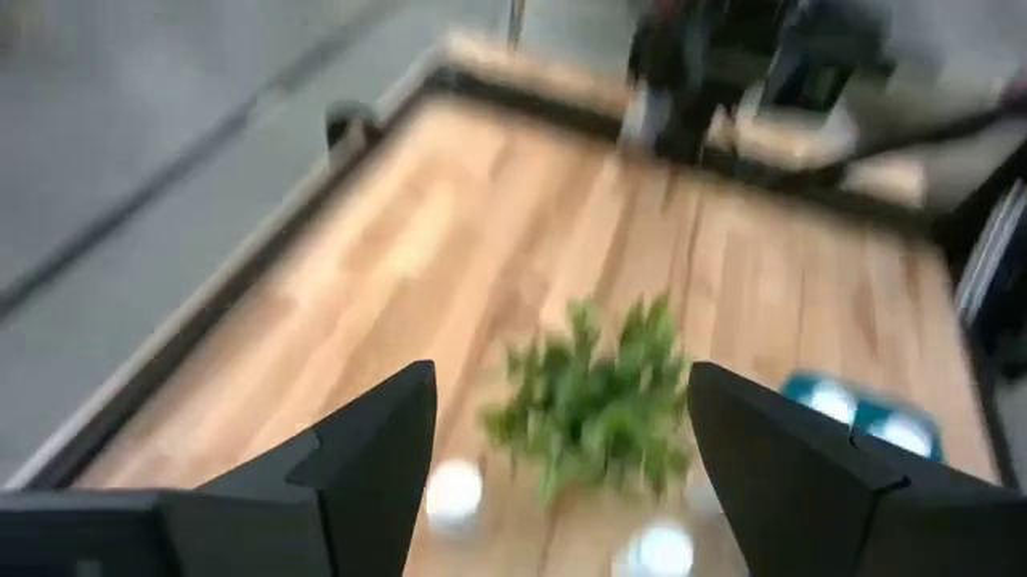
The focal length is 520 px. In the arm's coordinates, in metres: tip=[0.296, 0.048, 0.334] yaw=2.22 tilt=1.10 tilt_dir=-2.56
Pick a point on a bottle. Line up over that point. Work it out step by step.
Bottle: at (454, 491)
Where the gripper would land: below the picture
Gap right in the picture ≈ -0.019 m
Gap up in the picture ≈ 0.078 m
Picture right, in the arm's axes = (cos(yaw), sin(yaw)) = (cos(2.22), sin(2.22)) = (-0.605, 0.797)
Picture up, in the arm's axes = (-sin(yaw), cos(yaw)) = (-0.797, -0.605)
Move = gap right * picture right + gap up * picture up = -0.019 * (-0.605, 0.797) + 0.078 * (-0.797, -0.605) = (-0.051, -0.062) m
New position = tip + move = (0.296, 0.048) + (-0.051, -0.062) = (0.245, -0.014) m
Length of the move = sqrt((-0.051)^2 + (-0.062)^2) = 0.080 m
Lined up already (within 0.02 m)? 0.080 >= 0.02, so no
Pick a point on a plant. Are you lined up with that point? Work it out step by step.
Plant: at (602, 399)
Where the gripper would land: below the picture
Gap right in the picture ≈ 0.074 m
Gap up in the picture ≈ 0.126 m
Picture right, in the arm's axes = (cos(yaw), sin(yaw)) = (cos(2.22), sin(2.22)) = (-0.605, 0.797)
Picture up, in the arm's axes = (-sin(yaw), cos(yaw)) = (-0.797, -0.605)
Move = gap right * picture right + gap up * picture up = 0.074 * (-0.605, 0.797) + 0.126 * (-0.797, -0.605) = (-0.145, -0.017) m
New position = tip + move = (0.296, 0.048) + (-0.145, -0.017) = (0.151, 0.031) m
Length of the move = sqrt((-0.145)^2 + (-0.017)^2) = 0.146 m
Lined up (within 0.02 m)? 0.146 >= 0.02, so no
